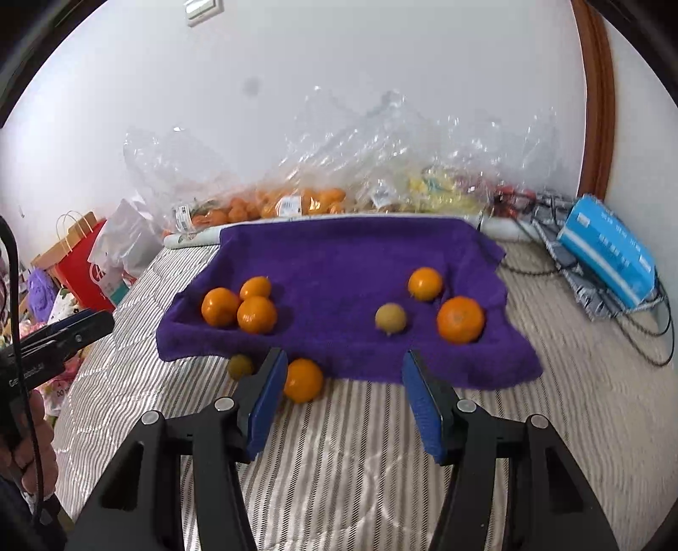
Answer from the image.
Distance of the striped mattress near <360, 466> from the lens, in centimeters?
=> Depth: 15.7 cm.
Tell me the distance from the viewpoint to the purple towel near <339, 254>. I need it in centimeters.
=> 34.1 cm, roughly.
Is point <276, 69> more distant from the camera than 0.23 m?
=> Yes
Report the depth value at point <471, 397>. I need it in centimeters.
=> It's roughly 18.1 cm from the lens.
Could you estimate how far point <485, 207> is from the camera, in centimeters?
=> About 30.3 cm.
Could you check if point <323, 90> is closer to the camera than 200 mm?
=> No
